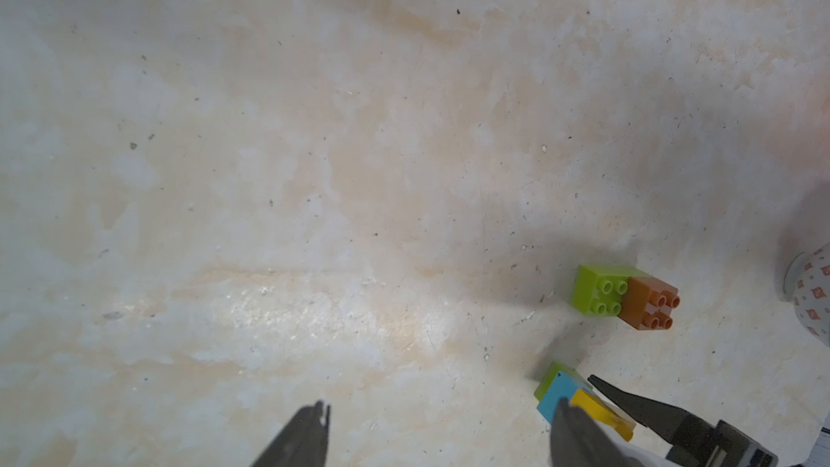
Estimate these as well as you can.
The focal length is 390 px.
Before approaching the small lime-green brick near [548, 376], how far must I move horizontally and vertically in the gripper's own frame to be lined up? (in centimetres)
Right: 9.5 cm, down: 16.8 cm.
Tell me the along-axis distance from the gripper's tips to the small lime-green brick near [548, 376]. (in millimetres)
150 mm.
